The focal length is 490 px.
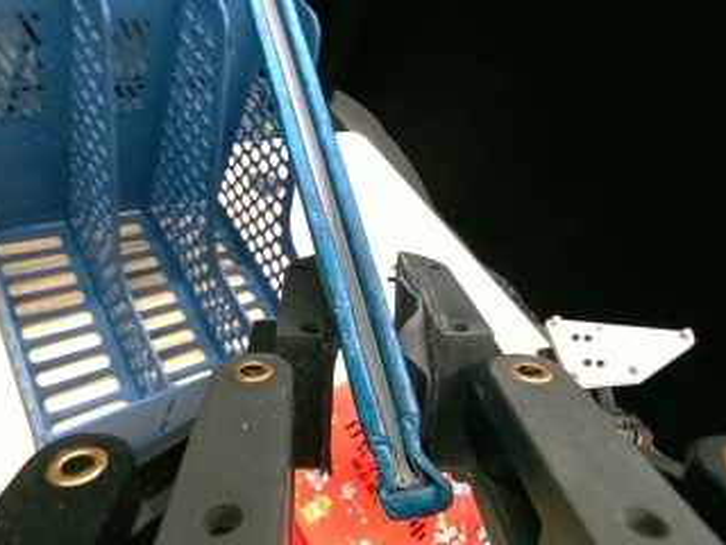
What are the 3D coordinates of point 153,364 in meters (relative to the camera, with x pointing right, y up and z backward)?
(-0.158, -0.069, -0.358)

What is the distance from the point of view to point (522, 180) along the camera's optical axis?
139.4 cm

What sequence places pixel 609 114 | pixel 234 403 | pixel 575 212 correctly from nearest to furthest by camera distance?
pixel 234 403 < pixel 609 114 < pixel 575 212

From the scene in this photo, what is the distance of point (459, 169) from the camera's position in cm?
154.3

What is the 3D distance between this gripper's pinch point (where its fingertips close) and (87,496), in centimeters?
7.2

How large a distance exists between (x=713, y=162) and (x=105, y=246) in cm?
117.6

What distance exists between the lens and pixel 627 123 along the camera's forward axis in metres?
1.172

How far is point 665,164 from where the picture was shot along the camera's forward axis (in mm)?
1137

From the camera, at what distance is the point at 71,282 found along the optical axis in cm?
44.8

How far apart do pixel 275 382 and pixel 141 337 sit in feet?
1.100

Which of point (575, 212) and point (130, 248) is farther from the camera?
point (575, 212)

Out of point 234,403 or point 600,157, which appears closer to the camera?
point 234,403

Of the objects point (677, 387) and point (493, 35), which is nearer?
point (677, 387)

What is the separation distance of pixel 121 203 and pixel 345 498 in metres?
0.377

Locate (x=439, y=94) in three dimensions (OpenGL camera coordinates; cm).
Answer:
(22.9, 54.6, -153.1)

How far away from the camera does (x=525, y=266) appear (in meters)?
1.458

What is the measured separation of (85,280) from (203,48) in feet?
0.812

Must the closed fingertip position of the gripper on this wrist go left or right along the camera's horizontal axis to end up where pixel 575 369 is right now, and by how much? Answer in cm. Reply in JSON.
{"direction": "right", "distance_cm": 11.9}

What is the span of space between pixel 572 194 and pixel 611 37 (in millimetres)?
363

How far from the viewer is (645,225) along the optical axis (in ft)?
3.922

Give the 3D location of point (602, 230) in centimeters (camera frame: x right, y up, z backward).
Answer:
(59.0, 10.4, -127.1)

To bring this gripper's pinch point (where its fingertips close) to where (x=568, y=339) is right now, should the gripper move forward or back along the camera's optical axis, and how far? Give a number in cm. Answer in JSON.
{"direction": "forward", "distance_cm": 18.7}

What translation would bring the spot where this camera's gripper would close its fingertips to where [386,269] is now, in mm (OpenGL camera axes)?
(30, 12, -540)

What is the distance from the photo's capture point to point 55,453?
2.17 inches

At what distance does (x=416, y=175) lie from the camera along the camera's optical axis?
5.514ft

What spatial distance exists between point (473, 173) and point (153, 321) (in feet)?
4.010

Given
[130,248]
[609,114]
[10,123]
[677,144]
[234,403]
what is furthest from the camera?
[609,114]
